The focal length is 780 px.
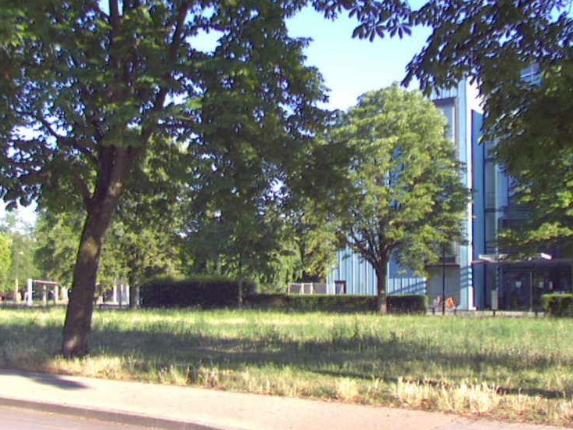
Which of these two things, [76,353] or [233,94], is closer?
[233,94]

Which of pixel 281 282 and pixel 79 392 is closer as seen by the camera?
pixel 79 392

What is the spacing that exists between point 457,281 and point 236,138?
40212 mm

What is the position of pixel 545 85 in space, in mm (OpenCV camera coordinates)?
(3330, -1620, 10694)

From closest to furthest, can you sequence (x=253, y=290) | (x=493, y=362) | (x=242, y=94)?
(x=242, y=94) < (x=493, y=362) < (x=253, y=290)

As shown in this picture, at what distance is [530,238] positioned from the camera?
3093cm

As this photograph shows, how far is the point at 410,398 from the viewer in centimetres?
874

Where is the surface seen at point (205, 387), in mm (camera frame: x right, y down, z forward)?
(-1049, 2174, 9961)

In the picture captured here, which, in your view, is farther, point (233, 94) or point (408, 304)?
point (408, 304)

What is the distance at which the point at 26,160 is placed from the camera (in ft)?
38.5

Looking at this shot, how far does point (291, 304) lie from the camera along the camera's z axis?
46714 millimetres

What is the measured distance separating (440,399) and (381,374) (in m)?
2.14

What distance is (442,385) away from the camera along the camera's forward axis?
384 inches

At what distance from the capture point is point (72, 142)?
1480 cm

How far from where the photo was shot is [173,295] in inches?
2058

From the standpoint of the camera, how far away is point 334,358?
13.7 meters

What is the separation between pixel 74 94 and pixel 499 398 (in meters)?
6.31

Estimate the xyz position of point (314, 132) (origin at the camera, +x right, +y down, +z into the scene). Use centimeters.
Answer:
(47, -140, 1394)

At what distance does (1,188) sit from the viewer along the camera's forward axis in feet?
42.7

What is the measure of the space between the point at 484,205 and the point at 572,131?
133ft

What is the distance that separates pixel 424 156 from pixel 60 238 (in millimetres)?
20943

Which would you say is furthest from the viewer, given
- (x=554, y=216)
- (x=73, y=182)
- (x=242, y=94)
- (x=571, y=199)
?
(x=554, y=216)

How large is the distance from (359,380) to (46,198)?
261 inches
